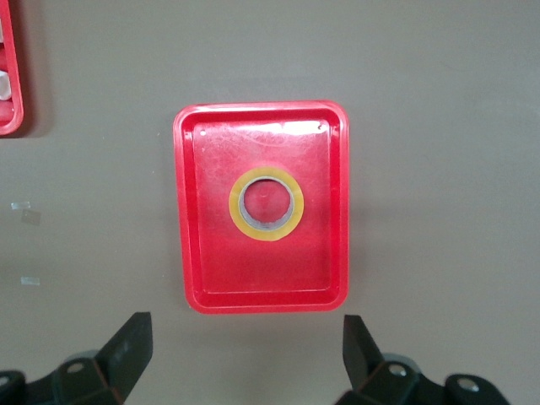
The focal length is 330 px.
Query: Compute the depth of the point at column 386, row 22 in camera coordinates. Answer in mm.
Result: About 491 millimetres
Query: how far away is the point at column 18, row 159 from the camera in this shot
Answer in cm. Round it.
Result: About 53 centimetres
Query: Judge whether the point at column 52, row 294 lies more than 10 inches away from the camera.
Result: Yes
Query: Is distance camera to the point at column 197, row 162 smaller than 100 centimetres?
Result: Yes
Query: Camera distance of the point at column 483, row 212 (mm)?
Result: About 534 millimetres
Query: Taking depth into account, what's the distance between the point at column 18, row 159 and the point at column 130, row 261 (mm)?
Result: About 243 millimetres
